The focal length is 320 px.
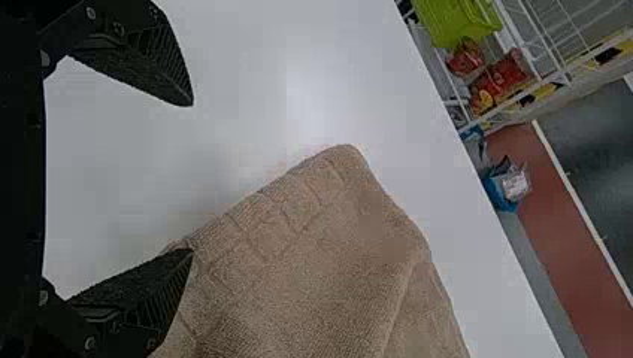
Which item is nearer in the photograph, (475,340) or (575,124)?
(475,340)

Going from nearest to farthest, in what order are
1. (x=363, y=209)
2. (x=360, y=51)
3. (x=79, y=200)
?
1. (x=79, y=200)
2. (x=363, y=209)
3. (x=360, y=51)

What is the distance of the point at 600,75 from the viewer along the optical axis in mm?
1762

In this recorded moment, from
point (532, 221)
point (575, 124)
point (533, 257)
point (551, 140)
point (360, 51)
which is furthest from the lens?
point (575, 124)

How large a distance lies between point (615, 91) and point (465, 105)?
4663 millimetres

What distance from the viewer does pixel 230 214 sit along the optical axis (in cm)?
20.9

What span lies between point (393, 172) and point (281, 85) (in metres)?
0.134

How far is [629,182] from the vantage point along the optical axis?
322.9 cm

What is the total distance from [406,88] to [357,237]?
0.210 metres

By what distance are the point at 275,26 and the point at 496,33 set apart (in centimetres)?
148.9

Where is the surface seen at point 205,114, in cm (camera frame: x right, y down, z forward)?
(-8.3, -4.7, 23.9)

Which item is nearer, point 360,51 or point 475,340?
point 475,340

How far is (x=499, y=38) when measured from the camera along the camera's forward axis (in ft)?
4.672

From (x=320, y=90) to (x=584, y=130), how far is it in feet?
12.693

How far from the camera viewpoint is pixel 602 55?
150.9cm

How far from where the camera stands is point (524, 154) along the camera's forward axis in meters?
2.312

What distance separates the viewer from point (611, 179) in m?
3.005

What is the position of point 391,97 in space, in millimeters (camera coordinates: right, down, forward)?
(84, -89, 361)

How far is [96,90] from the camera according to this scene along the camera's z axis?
20.7 centimetres

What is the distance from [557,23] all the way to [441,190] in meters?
1.809

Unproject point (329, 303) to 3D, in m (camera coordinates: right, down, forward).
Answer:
(0.009, 0.088, 0.224)

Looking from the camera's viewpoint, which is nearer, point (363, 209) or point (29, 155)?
point (29, 155)

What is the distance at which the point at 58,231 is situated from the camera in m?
0.171
